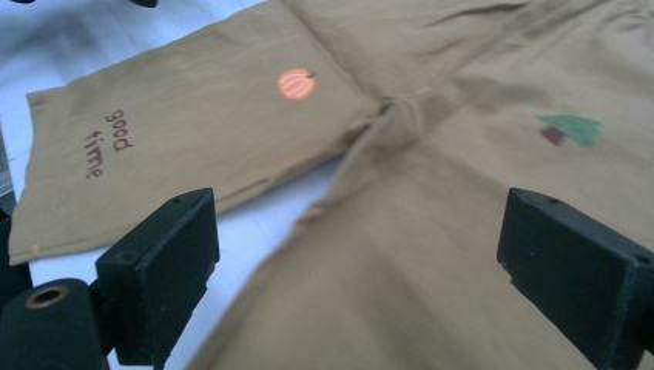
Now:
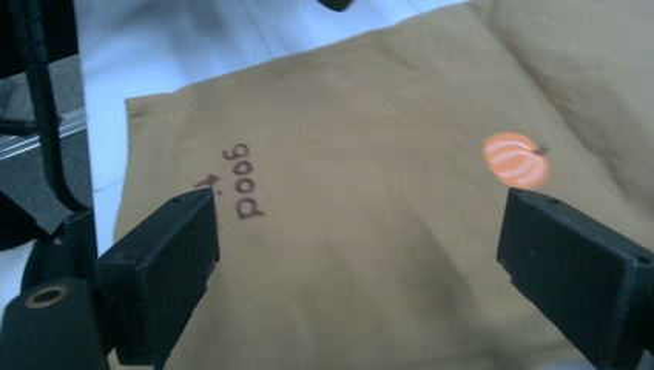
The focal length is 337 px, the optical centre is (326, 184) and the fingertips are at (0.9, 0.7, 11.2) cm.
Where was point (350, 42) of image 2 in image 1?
[194, 34]
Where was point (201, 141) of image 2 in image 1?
[88, 113]
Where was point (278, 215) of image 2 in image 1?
[143, 144]
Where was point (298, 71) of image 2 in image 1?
[157, 59]
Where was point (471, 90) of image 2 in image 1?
[272, 49]
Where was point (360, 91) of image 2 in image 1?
[202, 64]
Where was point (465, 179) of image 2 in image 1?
[265, 101]
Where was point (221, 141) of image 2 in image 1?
[104, 111]
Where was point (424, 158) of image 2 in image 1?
[242, 94]
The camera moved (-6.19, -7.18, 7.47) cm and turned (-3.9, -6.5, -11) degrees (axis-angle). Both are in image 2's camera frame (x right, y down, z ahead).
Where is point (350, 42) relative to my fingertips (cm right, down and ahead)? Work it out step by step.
Same point in image 1: (194, 34)
Lens distortion: small
Corrected for the turn = (194, 34) rotated by (3.9, 6.5, 11) degrees = (265, -8)
Shift in x = 265 - 350 = -85 px
Pixels from centre = 265 - 326 = -61 px
Depth = (focal length * move right - pixels from centre * move ahead) / shift = (337 * (-6.19) - (-61) * 7.47) / (-85) = (-2086.03 - (-455.67)) / (-85) = -1630.36 / (-85) = 19.2 cm
Right of the camera = (x - centre x) * depth / focal length = (350 - 326) * 19.2 / 337 = 1.4 cm
Down from the camera = (y - centre y) * depth / focal length = (42 - 184) * 19.2 / 337 = -8.1 cm
Offset = (right, down, depth) - fingertips = (1.4, -8.1, 19.2) - (0.9, 0.7, 11.2) = (0.5, -8.8, 8.0) cm
Would closing now pinch that exact spot? no
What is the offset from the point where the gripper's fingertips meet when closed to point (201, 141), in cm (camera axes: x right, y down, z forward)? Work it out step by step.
Same point in image 1: (88, 113)
Lens distortion: small
Corrected for the turn = (88, 113) rotated by (3.9, 6.5, 11) degrees = (156, 56)
Shift in y = 56 - 141 = -85 px
Pixels from centre = 56 - 184 = -128 px
Depth = (focal length * move down - pixels from centre * move ahead) / shift = (337 * (-7.18) - (-128) * 7.47) / (-85) = (-2419.66 - (-956.16)) / (-85) = -1463.5 / (-85) = 17.2 cm
Right of the camera = (x - centre x) * depth / focal length = (201 - 326) * 17.2 / 337 = -6.4 cm
Down from the camera = (y - centre y) * depth / focal length = (141 - 184) * 17.2 / 337 = -2.2 cm
Offset = (right, down, depth) - fingertips = (-6.4, -2.2, 17.2) - (0.9, 0.7, 11.2) = (-7.3, -2.9, 6.0) cm
Would closing now pinch that exact spot? no
